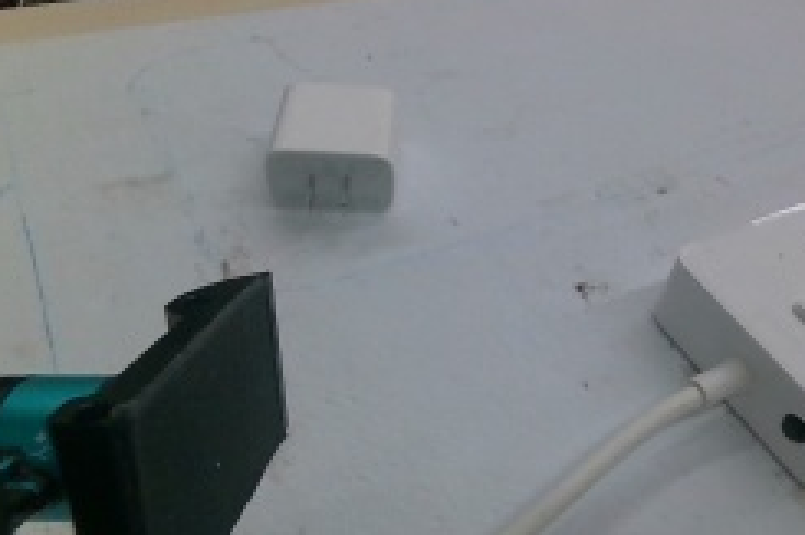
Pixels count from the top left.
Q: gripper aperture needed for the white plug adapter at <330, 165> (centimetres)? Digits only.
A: 4.3
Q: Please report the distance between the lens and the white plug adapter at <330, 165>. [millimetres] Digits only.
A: 261
